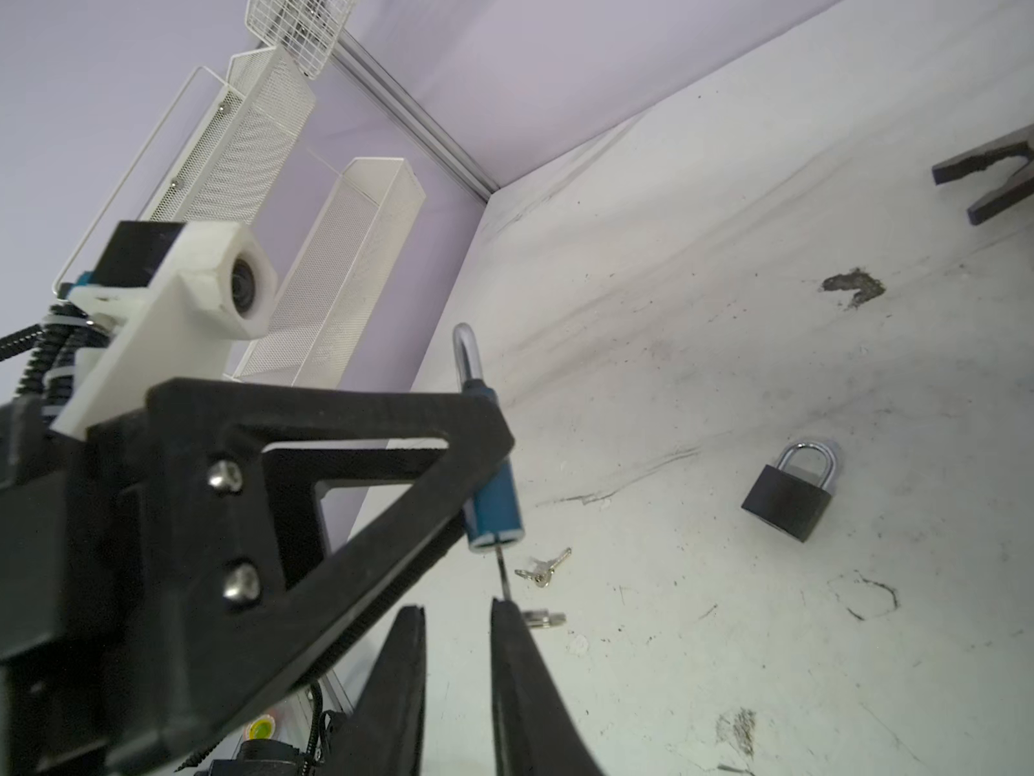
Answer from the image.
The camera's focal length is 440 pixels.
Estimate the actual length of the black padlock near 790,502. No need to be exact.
0.05 metres.

